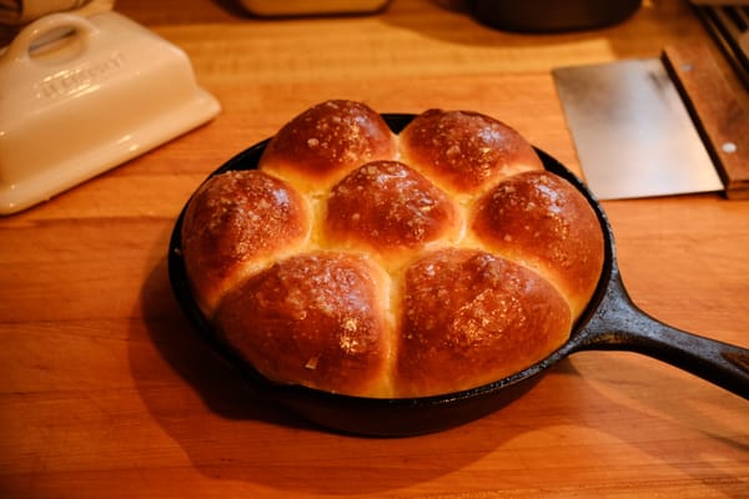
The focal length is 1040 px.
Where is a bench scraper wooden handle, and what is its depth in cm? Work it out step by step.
Position in the image: (713, 114)
Edges: (684, 46), (748, 197)
Span in the image = √((748 − 684)² + (197 − 46)²) = 164 px
True span ≈ 10.5 cm
Distance = focal length × true span ÷ span in the image = 1040 × 10.5 ÷ 164 = 66.6 cm
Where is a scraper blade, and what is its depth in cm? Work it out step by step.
Position in the image: (633, 131)
Edges: (562, 67), (710, 191)
Span in the image = √((710 − 562)² + (191 − 67)²) = 193 px
True span ≈ 12.4 cm
Distance = focal length × true span ÷ span in the image = 1040 × 12.4 ÷ 193 = 66.8 cm
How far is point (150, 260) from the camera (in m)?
0.594
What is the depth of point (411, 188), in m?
0.512
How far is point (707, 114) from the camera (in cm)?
66.6
